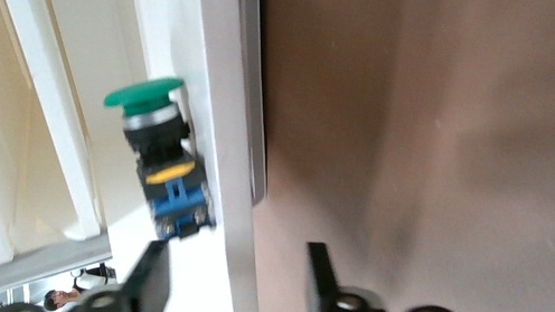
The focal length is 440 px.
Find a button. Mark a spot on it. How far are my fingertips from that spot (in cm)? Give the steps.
Where the fingertips would meet: at (235, 279), depth ≈ 16.4 cm
Button: at (160, 161), depth ≈ 20.9 cm
Ahead = object depth - fingertip depth = 20.9 - 16.4 = 4.5 cm
Right of the fingertips ≈ -3.9 cm
Down from the fingertips ≈ -4.0 cm
Total distance = sqrt(ahead^2 + right^2 + down^2) = sqrt(4.5^2 + (-3.9)^2 + (-4.0)^2) = 7.2 cm
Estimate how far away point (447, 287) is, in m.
0.19
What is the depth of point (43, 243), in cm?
35.6
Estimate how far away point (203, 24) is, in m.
0.12
